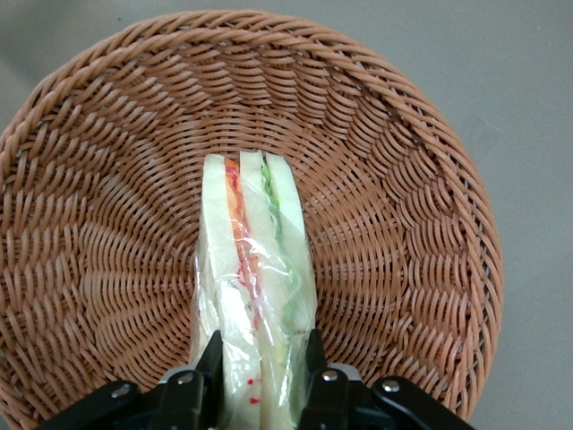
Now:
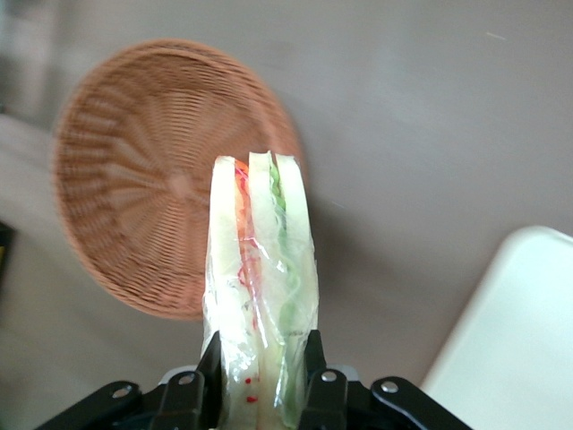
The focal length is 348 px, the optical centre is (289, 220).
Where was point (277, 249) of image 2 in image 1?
moved
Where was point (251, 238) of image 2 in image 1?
moved
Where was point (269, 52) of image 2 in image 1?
[459, 133]
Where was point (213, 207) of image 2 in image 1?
moved
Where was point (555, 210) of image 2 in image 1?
out of view
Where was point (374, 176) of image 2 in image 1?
[532, 384]
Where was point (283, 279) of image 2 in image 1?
moved
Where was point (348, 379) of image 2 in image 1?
on the gripper
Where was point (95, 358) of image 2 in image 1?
out of view
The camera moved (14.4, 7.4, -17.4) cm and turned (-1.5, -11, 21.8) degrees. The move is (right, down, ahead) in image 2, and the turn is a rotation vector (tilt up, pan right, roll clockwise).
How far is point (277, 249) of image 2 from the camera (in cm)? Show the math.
In image 1: it moved, so can't triangulate
Depth by eye ≈ 15.9 cm
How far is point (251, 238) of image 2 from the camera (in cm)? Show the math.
In image 1: it moved, so can't triangulate
Depth by eye ≈ 16.1 cm
